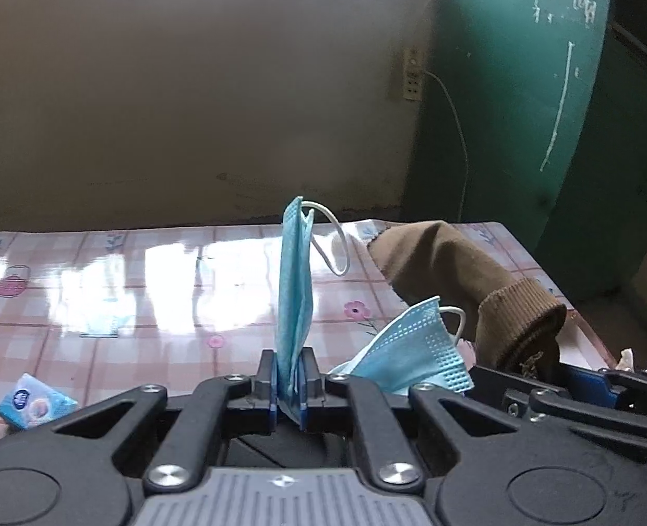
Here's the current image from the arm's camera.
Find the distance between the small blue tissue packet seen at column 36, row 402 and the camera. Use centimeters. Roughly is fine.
24 cm
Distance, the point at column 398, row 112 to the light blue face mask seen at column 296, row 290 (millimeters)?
1068 mm
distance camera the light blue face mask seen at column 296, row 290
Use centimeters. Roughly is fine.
14 cm
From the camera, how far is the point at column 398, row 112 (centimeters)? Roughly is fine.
108 cm
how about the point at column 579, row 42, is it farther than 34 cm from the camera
yes
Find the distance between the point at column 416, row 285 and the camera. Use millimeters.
176 mm
